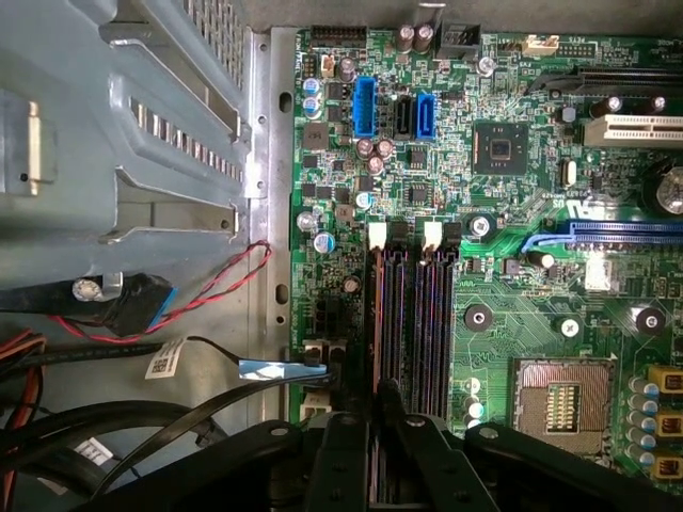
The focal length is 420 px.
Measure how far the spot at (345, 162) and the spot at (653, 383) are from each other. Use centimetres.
Approx. 15.8 cm
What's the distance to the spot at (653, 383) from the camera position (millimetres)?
Approx. 173 mm
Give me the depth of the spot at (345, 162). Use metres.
Approx. 0.175 m
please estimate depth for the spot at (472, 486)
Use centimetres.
Approx. 8.0 cm
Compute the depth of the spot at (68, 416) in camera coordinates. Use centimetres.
Approx. 14.3 cm
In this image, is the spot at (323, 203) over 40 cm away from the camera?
No
